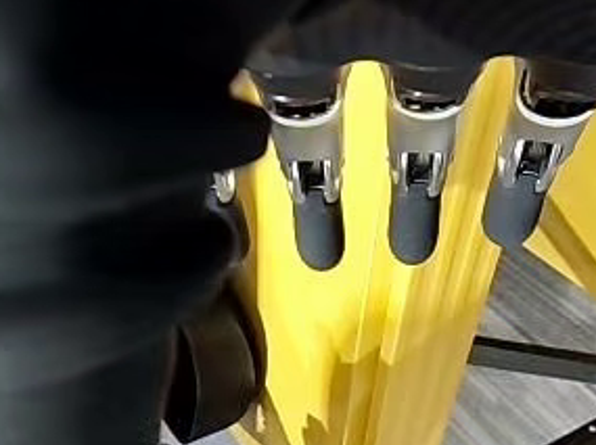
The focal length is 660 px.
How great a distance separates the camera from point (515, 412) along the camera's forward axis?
0.994 m

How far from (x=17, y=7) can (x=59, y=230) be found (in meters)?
0.015

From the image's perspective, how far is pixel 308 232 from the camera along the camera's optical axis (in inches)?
6.92

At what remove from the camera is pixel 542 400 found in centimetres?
94.7

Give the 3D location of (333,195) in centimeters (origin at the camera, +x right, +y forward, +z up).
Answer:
(0.9, 16.8, 0.6)

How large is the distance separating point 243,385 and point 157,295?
1.067ft

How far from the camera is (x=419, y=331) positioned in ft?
0.850

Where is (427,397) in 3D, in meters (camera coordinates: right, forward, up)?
(0.060, 0.294, -0.081)

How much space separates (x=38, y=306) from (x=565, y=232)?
0.663 meters

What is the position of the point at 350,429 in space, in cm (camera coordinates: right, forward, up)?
(2.4, 29.6, -9.6)

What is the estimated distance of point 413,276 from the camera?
0.789 feet

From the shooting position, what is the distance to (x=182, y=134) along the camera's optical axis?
0.057 metres

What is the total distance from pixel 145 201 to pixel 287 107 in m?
0.089

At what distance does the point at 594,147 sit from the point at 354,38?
0.592 meters

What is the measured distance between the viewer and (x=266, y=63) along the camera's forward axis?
0.122 meters

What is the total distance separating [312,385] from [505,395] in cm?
79.4

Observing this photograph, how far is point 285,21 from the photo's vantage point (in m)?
0.069

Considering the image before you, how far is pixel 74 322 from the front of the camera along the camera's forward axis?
56 mm
